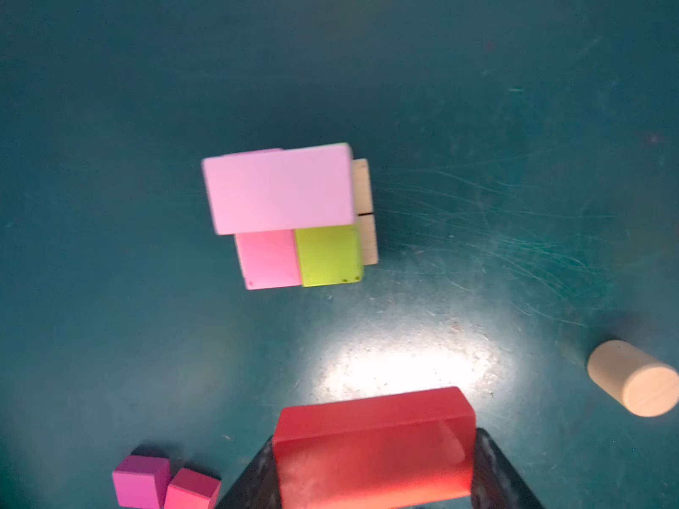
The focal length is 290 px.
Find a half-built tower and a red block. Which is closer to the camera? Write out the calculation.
Half-built tower: pixel (325, 251), depth ≈ 14.0 cm
Red block: pixel (369, 418), depth ≈ 8.4 cm
Compare the depths: 8.4 < 14.0
Answer: red block
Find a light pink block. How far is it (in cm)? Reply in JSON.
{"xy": [278, 189], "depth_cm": 12.1}
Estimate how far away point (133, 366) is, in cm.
19.5
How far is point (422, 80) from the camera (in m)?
0.146
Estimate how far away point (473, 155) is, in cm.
15.3
